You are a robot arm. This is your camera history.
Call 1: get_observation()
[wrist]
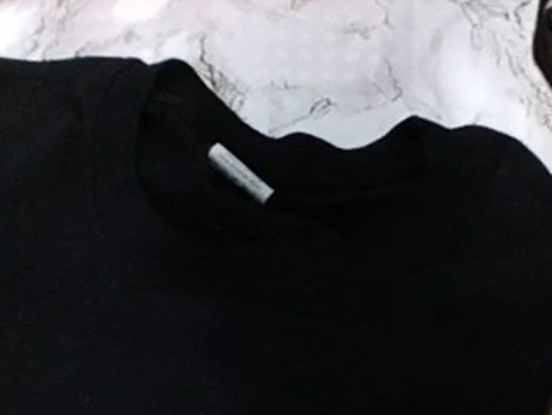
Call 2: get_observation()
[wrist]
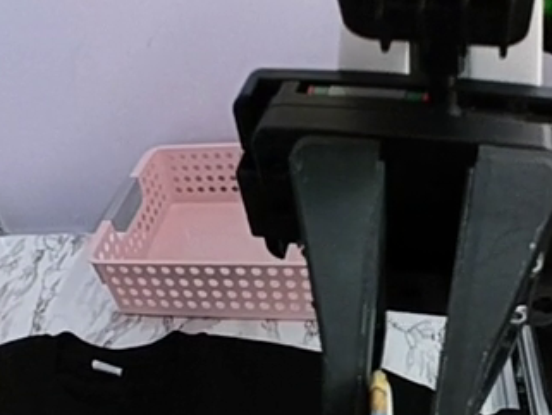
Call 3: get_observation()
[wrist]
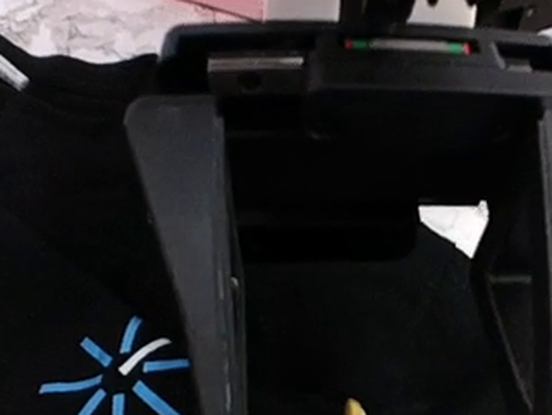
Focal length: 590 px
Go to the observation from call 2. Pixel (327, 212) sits one hundred twenty-two millimetres from the camera.
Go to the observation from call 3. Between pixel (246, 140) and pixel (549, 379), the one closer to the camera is pixel (549, 379).
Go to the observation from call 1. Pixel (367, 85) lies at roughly two hundred seventy-six millimetres from the camera.
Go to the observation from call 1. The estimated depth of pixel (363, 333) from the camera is one hundred ninety-nine millimetres.
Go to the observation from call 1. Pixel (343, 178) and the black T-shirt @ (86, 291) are one hundred ten millimetres apart.
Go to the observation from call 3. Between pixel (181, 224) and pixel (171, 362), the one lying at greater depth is pixel (171, 362).
